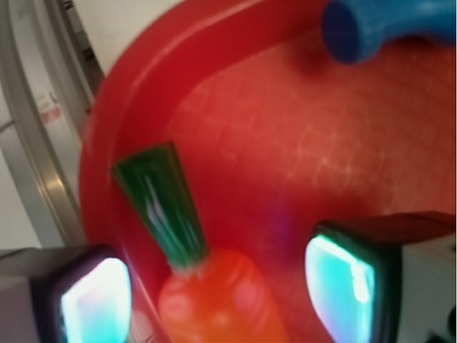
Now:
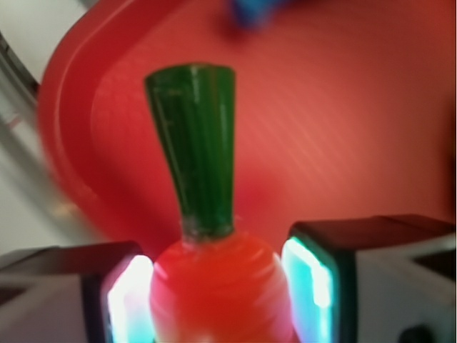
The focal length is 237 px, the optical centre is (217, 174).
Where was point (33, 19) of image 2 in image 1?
out of view
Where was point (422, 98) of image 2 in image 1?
out of view
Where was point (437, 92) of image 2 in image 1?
out of view
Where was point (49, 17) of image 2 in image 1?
out of view
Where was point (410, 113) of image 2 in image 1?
out of view
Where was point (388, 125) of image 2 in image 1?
out of view
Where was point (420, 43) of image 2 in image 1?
out of view
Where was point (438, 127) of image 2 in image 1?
out of view
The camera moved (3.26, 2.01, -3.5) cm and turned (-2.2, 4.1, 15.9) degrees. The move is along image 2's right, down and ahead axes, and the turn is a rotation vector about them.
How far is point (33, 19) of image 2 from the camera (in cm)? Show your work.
Same point in image 1: out of view, so can't triangulate
Estimated depth ≈ 11.2 cm
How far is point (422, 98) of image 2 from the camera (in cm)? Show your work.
Same point in image 1: out of view, so can't triangulate
Estimated depth ≈ 12.3 cm
